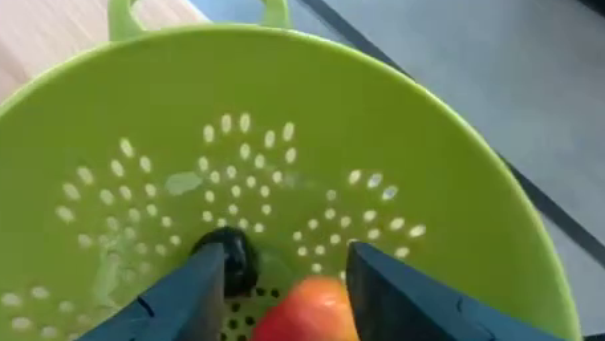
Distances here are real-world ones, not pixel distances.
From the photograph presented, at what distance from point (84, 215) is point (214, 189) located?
1.84 inches

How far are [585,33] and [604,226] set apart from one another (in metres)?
0.92

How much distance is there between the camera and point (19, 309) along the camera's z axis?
10.0 cm

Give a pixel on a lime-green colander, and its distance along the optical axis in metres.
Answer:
[228,155], 0.155 metres

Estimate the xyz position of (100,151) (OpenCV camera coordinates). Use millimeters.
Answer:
(-61, -6, 126)

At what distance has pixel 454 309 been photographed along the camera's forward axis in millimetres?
74

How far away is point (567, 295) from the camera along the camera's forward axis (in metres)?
0.12

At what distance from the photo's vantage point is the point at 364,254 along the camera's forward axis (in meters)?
0.10

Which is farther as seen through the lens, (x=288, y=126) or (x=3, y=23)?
(x=3, y=23)

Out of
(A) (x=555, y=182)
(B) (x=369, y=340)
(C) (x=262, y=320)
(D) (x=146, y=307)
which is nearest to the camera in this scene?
(D) (x=146, y=307)

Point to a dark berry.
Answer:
(228, 260)

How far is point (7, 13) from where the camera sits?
0.20m

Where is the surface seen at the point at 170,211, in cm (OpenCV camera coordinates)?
(-4.7, 1.5, 15.0)

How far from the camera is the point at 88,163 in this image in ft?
0.41

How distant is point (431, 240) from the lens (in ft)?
0.47

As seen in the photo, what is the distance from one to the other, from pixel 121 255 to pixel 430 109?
0.11 m

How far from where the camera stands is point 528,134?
1.61 meters

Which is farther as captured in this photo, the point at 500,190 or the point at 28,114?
the point at 500,190

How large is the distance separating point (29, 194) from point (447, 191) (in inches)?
4.73

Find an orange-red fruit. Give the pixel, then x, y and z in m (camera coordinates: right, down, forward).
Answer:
(311, 331), at (0.003, 0.051, 0.135)
